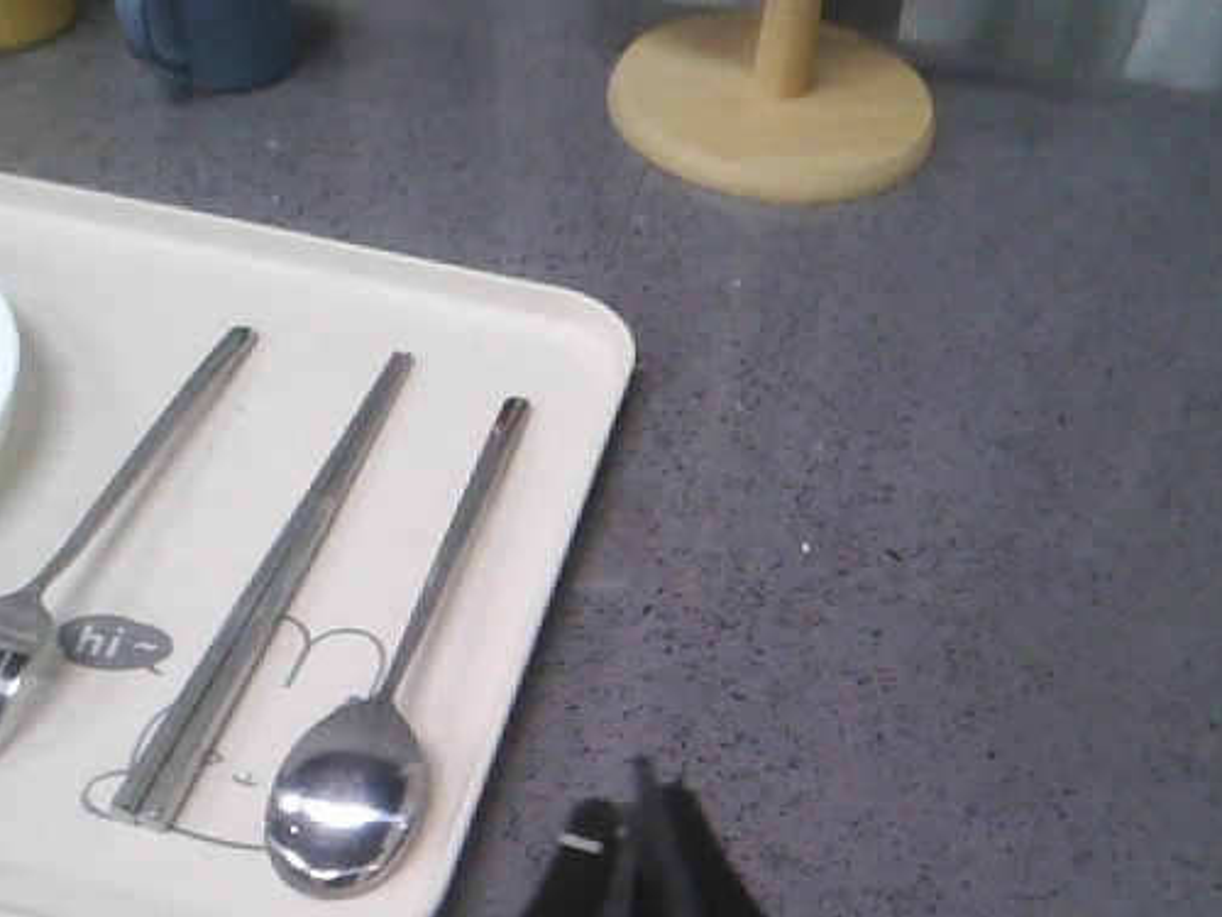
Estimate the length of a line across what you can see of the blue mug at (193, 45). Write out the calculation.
Physical span ≈ 7.6 cm
Edge pixels: (128, 45), (301, 45)
Span in the image = 301 - 128 = 173 px
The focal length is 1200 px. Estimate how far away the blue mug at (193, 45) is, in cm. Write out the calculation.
Depth = focal length × physical span / span in the image = 1200 × 7.6 / 173 = 52.7 cm
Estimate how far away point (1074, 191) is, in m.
0.530
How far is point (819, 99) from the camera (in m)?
0.542
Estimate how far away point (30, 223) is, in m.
0.454
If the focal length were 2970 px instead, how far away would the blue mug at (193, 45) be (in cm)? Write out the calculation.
Depth = focal length × physical span / span in the image = 2970 × 7.6 / 173 = 130.5 cm
